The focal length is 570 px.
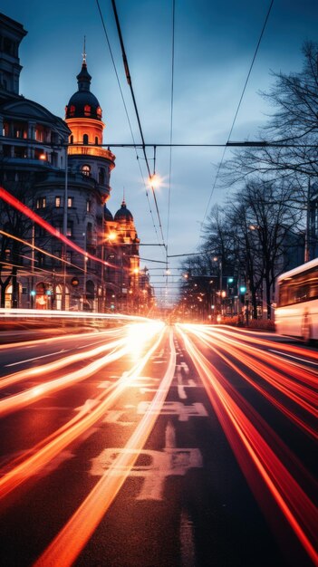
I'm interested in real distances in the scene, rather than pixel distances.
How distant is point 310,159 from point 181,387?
11.6m

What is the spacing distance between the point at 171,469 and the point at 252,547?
66.4 inches

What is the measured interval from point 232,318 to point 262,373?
165 feet

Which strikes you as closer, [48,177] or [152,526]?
[152,526]

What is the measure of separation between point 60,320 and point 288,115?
24613 mm

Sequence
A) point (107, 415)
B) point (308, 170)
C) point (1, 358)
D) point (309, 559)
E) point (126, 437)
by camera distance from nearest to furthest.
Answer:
point (309, 559) < point (126, 437) < point (107, 415) < point (1, 358) < point (308, 170)

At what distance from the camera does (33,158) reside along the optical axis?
226 feet

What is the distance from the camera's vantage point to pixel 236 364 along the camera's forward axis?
14.9 m

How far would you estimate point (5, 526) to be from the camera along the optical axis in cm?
346

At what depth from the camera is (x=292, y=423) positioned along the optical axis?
22.4ft

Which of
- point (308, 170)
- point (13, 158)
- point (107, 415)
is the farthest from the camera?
point (13, 158)

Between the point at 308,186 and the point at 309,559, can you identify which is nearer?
the point at 309,559

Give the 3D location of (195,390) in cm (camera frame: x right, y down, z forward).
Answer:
(62, 183, 973)

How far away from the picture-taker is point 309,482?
14.6ft

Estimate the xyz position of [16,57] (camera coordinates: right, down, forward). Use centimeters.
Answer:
(-1795, -2853, 7194)

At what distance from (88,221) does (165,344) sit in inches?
2030

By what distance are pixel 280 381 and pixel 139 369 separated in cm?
368

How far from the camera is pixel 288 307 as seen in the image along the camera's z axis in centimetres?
2656

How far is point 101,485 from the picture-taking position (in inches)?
171

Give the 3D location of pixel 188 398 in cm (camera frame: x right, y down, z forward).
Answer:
(47, 179, 891)

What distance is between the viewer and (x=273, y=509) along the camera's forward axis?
384cm

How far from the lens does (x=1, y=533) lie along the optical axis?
3.35 m

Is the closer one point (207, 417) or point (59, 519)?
point (59, 519)
